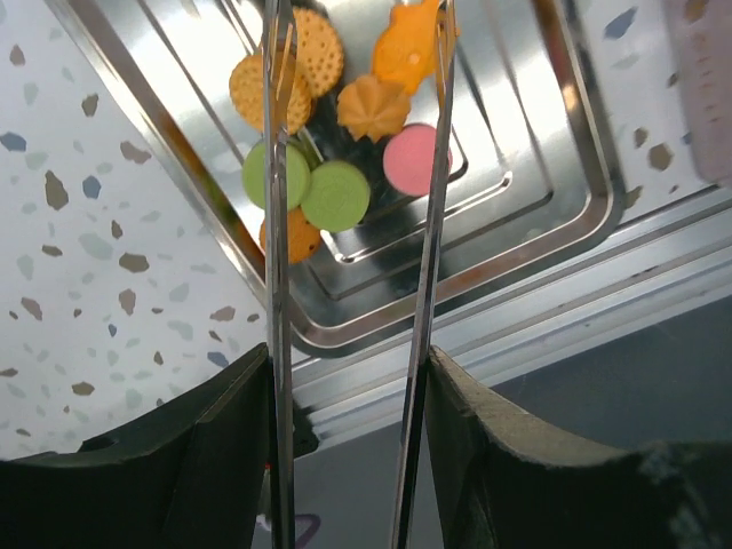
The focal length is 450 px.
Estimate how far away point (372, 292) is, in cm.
33.3
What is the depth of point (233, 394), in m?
0.098
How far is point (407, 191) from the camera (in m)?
0.291
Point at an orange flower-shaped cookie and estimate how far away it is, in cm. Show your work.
Pixel: (374, 108)
Opposite edges: (337, 108), (410, 108)
Size in pixels = 410 - 337 = 73 px
Actual size ≈ 4.2 cm
Distance = focal length · actual size / size in pixels = 450 · 4.2 / 73 = 25.9 cm
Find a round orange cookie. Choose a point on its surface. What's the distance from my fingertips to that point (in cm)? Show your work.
Where the fingertips would meet: at (348, 352), depth ≈ 14.8 cm
Round orange cookie: at (318, 42), depth ≈ 24.9 cm
Ahead = object depth - fingertip depth = 24.9 - 14.8 = 10.1 cm
Right of the fingertips ≈ -2.3 cm
Down from the fingertips ≈ -15.6 cm
Distance = √(ahead² + right² + down²) = √(10.1² + (-2.3)² + (-15.6)²) = 18.7 cm
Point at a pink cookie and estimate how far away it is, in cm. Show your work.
Pixel: (410, 149)
Opposite edges: (404, 193), (412, 125)
Size in pixels = √((412 - 404)² + (193 - 125)²) = 68 px
Actual size ≈ 4.2 cm
Distance = focal length · actual size / size in pixels = 450 · 4.2 / 68 = 27.8 cm
